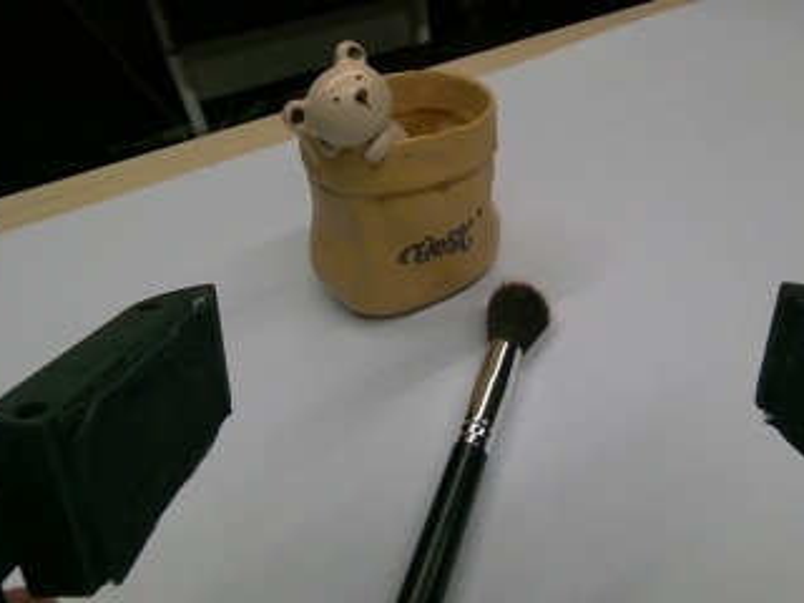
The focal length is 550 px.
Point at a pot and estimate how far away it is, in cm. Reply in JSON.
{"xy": [403, 207], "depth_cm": 19.8}
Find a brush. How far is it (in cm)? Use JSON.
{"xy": [471, 428], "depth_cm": 17.5}
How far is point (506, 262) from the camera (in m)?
0.250
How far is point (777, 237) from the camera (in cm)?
25.5
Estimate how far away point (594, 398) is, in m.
0.190
